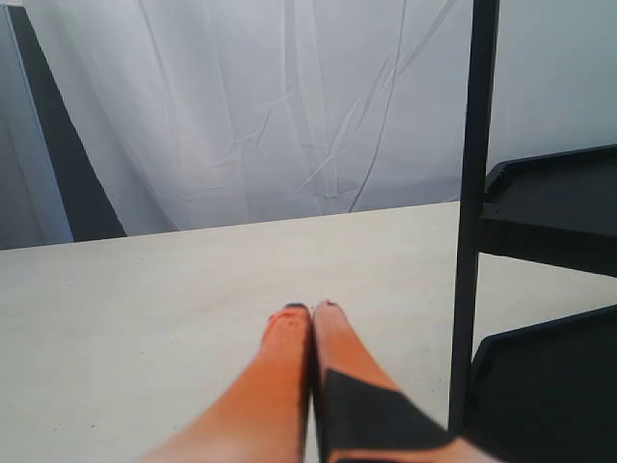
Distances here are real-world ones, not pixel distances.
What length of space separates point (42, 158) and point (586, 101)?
84.0 cm

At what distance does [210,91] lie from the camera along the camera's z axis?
27.21 inches

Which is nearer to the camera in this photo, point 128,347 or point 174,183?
point 128,347

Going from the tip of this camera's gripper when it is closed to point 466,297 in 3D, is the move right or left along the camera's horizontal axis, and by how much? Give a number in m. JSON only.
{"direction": "right", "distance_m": 0.101}

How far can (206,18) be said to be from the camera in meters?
0.643

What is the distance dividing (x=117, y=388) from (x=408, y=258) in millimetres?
350

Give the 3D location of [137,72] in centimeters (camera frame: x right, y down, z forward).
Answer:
(-23.9, -19.4, 67.5)

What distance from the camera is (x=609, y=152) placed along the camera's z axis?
0.354 meters

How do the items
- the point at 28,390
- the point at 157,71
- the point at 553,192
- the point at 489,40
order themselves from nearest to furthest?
the point at 489,40 → the point at 553,192 → the point at 28,390 → the point at 157,71

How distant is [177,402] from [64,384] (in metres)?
0.112

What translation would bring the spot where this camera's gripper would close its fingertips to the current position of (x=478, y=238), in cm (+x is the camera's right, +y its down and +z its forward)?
(9.9, -1.5, 15.8)

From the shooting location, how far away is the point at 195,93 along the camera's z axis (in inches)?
27.23

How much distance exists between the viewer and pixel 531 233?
10.14 inches

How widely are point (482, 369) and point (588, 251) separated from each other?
20.0cm

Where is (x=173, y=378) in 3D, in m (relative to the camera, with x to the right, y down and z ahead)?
(-0.120, 0.151, 0.430)

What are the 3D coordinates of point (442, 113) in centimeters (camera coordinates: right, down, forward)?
(20.6, -14.7, 72.6)

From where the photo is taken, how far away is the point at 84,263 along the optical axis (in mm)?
631

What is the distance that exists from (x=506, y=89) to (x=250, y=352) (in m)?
0.531

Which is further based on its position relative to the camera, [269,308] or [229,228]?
[229,228]

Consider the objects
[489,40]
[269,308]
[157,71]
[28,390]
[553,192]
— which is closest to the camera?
[489,40]

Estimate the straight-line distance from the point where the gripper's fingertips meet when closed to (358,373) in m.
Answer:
0.038

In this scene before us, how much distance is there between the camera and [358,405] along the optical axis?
7.2 cm

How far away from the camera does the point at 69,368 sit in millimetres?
449

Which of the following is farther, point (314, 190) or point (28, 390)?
point (314, 190)

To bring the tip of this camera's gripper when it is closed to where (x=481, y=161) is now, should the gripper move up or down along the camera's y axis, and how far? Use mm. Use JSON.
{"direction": "up", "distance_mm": 58}

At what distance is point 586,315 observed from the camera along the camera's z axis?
457mm

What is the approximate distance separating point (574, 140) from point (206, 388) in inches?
26.18
